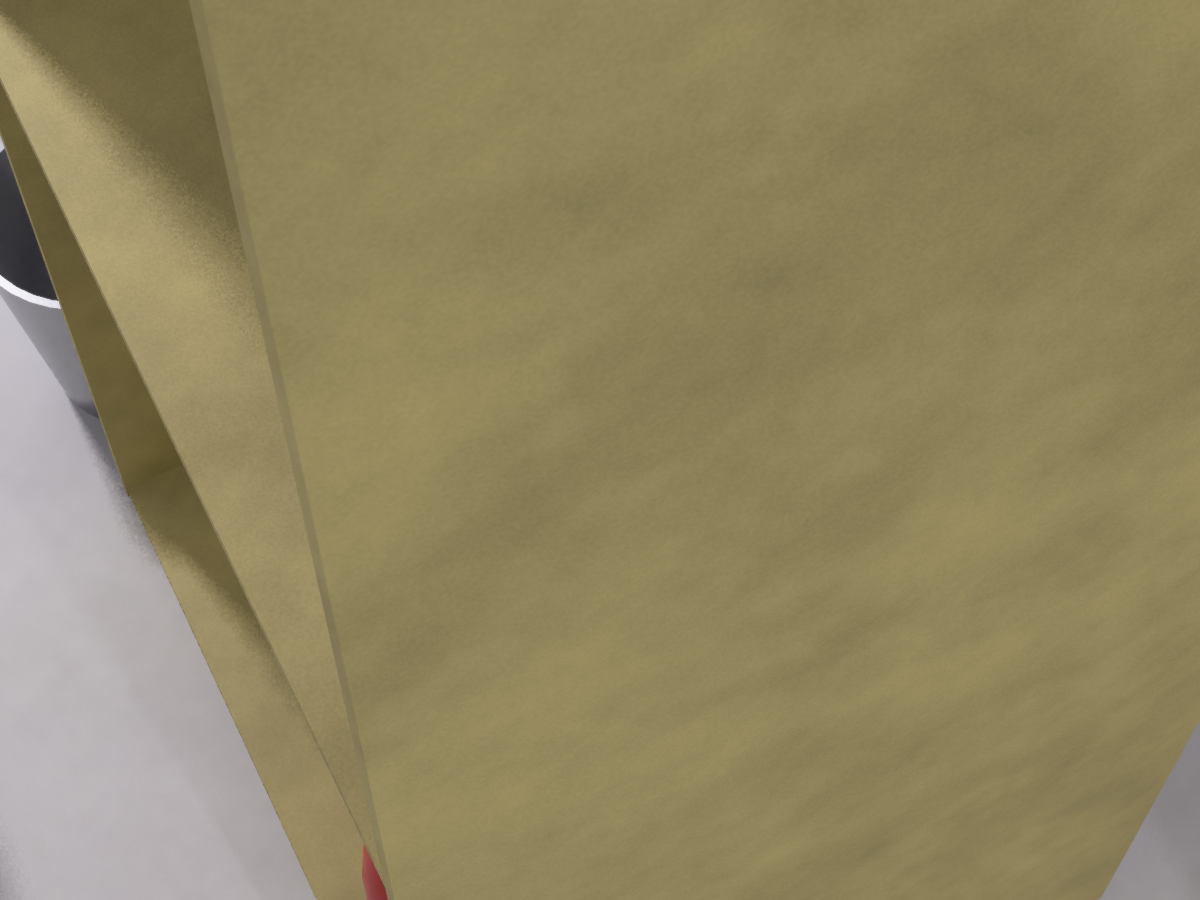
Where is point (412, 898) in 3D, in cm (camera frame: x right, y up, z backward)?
(-4.1, -9.9, -55.5)

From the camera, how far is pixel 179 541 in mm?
958

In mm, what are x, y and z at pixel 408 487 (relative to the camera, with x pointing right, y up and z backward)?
(-30, -6, -395)

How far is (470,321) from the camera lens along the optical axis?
362mm

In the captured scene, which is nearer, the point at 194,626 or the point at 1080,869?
the point at 1080,869

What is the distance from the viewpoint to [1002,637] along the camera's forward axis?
1.964ft

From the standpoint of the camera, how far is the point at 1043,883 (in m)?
0.837

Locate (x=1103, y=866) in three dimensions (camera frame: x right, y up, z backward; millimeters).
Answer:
(171, -142, -858)

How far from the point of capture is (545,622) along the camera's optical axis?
0.464 metres

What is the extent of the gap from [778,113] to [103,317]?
1.803 ft

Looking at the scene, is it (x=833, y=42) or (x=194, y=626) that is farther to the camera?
(x=194, y=626)

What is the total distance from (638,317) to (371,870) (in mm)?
491

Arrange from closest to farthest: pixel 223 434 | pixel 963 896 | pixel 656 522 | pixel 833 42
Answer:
pixel 833 42 < pixel 656 522 < pixel 223 434 < pixel 963 896

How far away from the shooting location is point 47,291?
981mm

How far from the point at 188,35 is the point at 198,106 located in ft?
0.078

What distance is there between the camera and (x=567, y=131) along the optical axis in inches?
13.13

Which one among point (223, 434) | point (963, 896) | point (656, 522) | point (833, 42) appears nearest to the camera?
point (833, 42)

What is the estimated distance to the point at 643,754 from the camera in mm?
548

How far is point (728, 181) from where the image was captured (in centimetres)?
36.4

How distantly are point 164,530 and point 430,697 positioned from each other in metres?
0.510

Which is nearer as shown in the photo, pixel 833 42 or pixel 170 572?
pixel 833 42

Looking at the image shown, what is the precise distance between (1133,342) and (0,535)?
586 mm

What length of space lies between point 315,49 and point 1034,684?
0.392 metres
